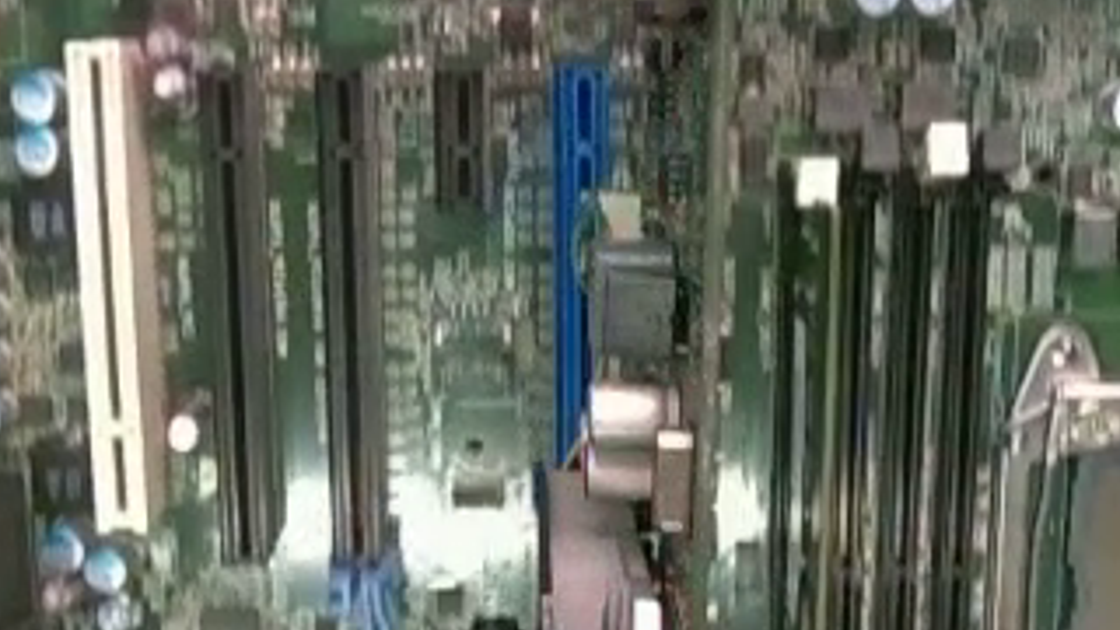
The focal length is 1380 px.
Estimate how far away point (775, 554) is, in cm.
25.5
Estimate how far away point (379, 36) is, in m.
0.242
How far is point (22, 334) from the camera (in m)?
0.250
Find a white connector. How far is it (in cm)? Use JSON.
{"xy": [113, 218], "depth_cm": 23.4}
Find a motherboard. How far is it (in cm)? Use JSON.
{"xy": [1072, 246], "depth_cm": 24.2}
